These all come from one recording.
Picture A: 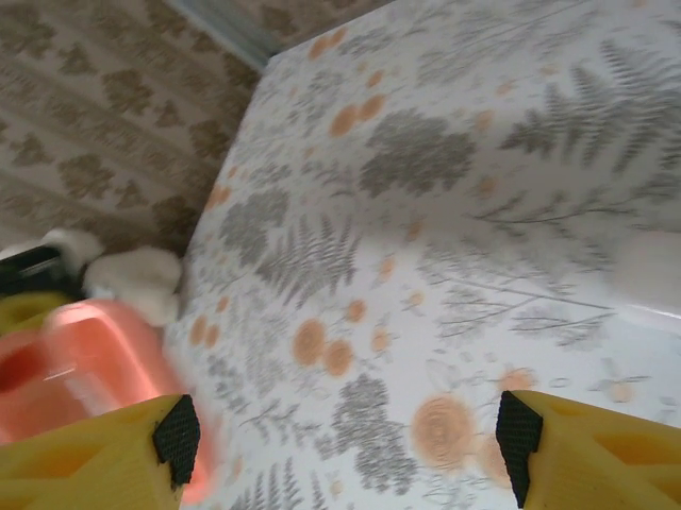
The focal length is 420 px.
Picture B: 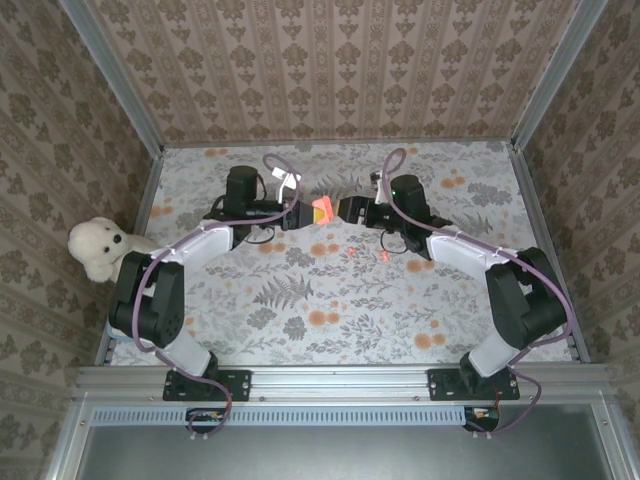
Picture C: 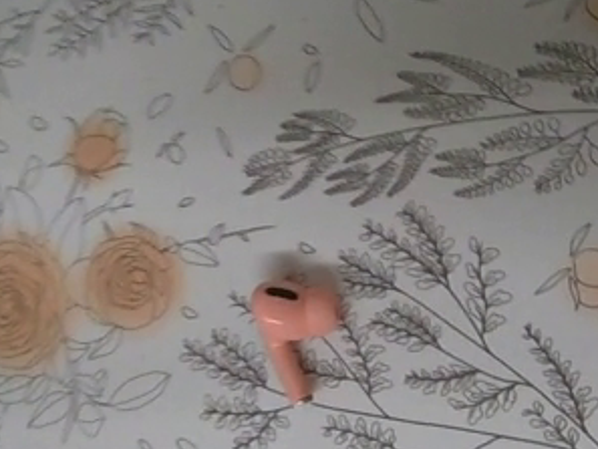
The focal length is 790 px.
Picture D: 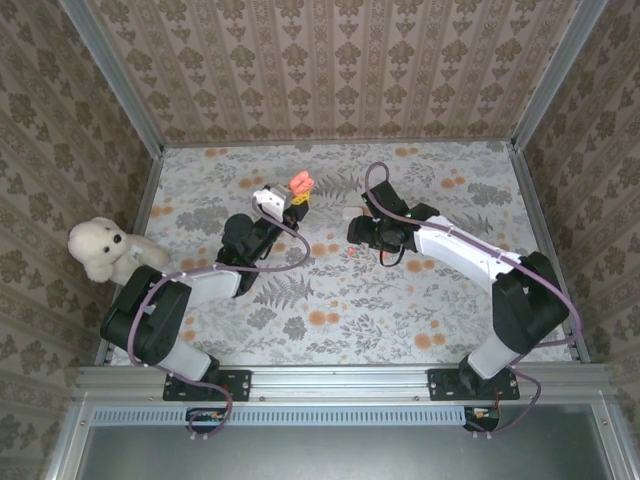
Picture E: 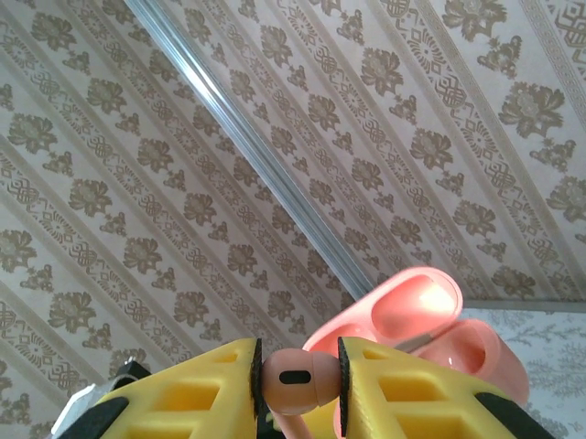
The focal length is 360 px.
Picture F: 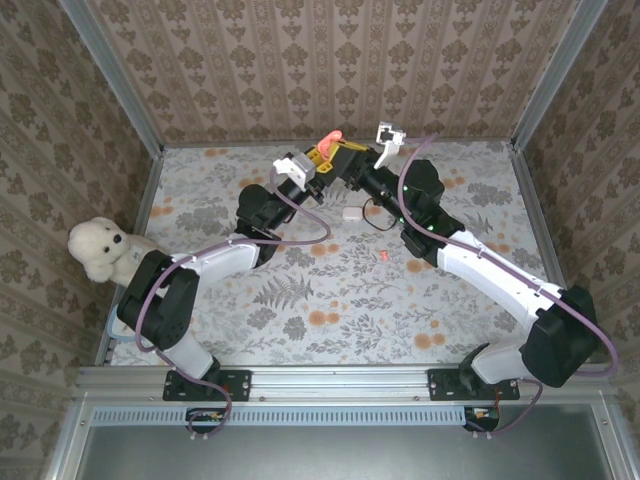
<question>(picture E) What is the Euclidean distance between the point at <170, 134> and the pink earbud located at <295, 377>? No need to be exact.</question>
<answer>71 cm.</answer>
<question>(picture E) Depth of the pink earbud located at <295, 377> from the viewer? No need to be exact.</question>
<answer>8 cm.</answer>
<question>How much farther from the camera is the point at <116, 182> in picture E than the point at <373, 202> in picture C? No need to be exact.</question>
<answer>45 cm.</answer>
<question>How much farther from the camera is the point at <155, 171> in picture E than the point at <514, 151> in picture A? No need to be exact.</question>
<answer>41 cm.</answer>
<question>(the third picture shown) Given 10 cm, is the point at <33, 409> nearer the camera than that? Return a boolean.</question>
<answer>False</answer>
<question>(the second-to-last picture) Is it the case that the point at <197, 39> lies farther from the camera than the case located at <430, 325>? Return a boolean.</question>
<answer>True</answer>
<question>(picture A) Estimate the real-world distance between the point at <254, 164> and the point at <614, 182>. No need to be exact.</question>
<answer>45 cm.</answer>
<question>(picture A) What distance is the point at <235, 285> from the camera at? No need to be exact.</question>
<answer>49 cm.</answer>
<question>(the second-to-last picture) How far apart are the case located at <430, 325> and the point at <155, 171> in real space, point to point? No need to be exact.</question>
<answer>67 cm.</answer>
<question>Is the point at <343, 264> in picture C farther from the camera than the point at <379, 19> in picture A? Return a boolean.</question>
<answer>False</answer>
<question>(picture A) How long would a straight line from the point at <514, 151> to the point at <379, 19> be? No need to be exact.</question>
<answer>29 cm.</answer>
